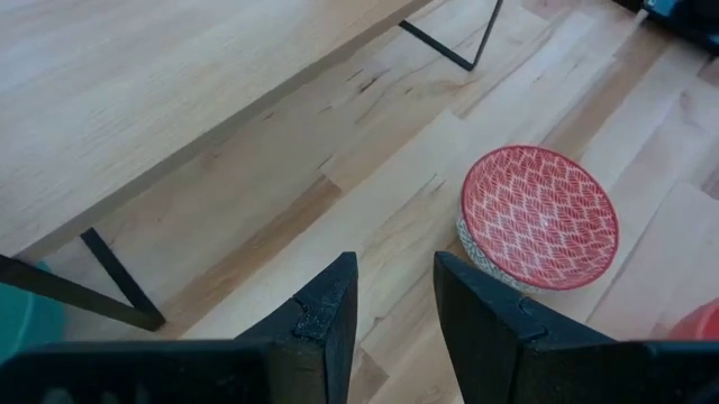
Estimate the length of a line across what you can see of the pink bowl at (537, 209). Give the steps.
Actual size ≈ 12.2 cm
Edges: (481, 159), (598, 276)
Size in pixels = √((598 − 481)² + (276 − 159)²) = 165 px
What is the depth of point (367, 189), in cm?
34.6
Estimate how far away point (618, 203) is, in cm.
35.5
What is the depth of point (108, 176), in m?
0.168
